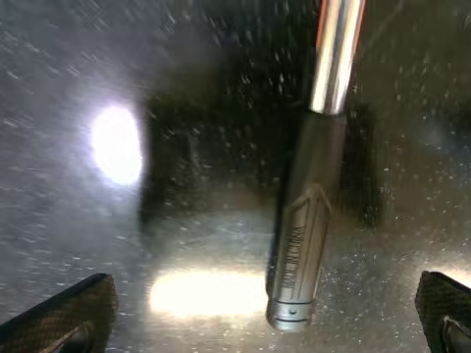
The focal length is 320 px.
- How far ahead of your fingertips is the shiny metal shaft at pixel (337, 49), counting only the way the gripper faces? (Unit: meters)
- About 0.023 m
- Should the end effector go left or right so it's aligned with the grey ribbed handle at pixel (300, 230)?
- Right
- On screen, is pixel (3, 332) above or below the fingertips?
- Below
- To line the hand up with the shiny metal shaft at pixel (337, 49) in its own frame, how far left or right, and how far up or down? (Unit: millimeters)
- Right by 19 mm, up by 64 mm
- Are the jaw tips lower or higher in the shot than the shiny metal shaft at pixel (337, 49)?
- Lower
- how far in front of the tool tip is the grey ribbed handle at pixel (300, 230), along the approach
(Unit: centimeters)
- About 1.4 cm
